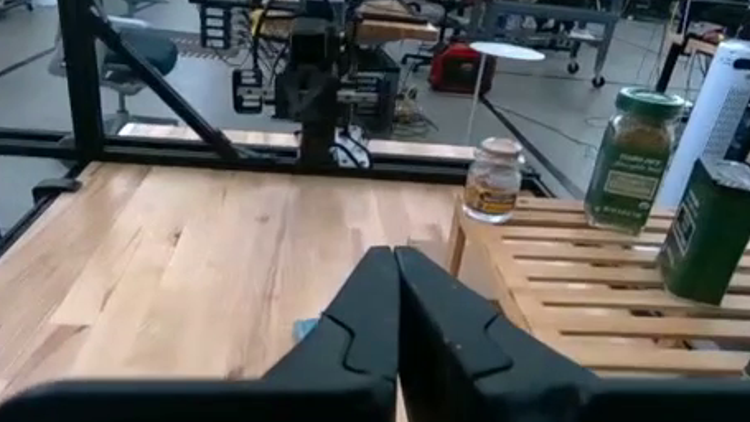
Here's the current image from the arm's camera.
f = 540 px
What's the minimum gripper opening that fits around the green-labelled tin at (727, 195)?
About 50 millimetres.
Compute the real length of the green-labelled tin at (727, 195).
About 92 millimetres.
